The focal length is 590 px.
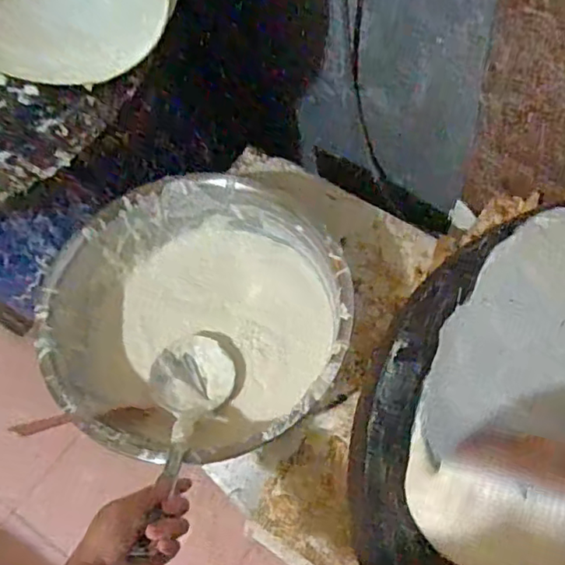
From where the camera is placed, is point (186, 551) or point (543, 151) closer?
point (543, 151)

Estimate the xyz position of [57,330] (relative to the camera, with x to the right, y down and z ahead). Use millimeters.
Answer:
(-292, 70, 837)

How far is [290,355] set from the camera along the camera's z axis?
81.6cm

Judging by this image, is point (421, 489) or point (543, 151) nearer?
point (421, 489)

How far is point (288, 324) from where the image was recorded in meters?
0.839

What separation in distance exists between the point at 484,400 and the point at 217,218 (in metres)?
0.534

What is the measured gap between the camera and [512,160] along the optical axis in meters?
0.849

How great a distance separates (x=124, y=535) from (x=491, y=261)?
0.422m

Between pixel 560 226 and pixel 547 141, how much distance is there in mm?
282

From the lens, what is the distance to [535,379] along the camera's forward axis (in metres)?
0.481

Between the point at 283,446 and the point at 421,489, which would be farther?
the point at 283,446

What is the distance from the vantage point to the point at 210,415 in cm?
76.6

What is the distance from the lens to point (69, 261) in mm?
839

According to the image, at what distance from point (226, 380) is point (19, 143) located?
0.367 metres

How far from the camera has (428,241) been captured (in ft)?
2.980

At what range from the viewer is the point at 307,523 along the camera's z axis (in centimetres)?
73.5

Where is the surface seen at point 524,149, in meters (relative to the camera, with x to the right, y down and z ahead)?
(0.336, -0.184, 0.818)

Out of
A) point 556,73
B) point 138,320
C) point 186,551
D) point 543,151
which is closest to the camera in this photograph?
point 556,73

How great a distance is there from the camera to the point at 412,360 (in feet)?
1.684

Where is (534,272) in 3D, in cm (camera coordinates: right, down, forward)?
(23.3, -1.0, 52.6)

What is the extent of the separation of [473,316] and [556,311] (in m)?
0.074

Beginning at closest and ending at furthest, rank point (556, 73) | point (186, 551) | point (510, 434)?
point (510, 434), point (556, 73), point (186, 551)

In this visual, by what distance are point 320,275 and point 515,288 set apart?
345 mm
